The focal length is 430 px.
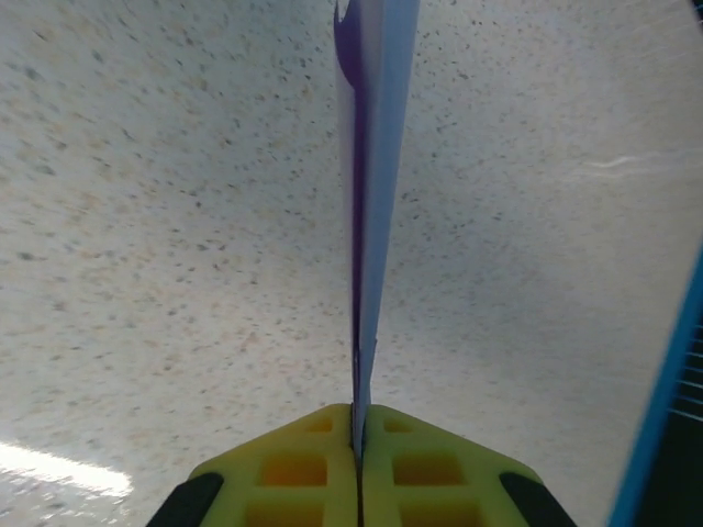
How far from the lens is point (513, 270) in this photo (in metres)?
0.33

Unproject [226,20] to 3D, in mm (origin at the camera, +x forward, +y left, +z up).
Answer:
(210, 62, 122)

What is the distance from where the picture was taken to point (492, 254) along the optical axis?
0.32 m

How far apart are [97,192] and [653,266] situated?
0.50 metres

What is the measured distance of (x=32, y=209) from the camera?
177mm

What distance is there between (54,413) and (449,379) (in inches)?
9.20

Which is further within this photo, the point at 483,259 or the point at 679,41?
the point at 679,41

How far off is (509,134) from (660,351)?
0.33 m

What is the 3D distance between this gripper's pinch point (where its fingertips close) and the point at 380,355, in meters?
0.18

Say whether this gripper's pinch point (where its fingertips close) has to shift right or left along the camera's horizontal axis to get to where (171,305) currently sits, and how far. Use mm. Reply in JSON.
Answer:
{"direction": "left", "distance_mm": 89}

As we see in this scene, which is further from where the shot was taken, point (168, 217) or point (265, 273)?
point (265, 273)

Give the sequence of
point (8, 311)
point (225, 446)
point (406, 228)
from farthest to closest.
point (406, 228), point (225, 446), point (8, 311)

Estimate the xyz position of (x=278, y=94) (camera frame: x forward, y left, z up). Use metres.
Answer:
(0.227, 0.040, 0.092)

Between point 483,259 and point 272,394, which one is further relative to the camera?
point 483,259

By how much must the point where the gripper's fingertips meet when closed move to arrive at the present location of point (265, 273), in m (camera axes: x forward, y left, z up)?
(0.138, 0.048, 0.031)

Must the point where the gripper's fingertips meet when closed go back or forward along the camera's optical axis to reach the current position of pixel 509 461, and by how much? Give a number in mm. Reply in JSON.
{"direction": "back", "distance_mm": 27}

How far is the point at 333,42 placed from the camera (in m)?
0.24

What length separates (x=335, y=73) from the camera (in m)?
0.24

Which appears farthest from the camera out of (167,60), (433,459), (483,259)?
(483,259)

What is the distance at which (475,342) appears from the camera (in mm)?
317

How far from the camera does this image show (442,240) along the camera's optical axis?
293 mm

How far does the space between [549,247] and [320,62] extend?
23.7 centimetres

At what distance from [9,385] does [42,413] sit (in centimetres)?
1.8

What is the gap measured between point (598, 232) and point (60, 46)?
0.41m

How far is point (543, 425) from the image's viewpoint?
0.37 m

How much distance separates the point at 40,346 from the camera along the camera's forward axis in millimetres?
181

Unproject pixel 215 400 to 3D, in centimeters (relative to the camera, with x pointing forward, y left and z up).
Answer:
(22.2, 7.1, -6.8)
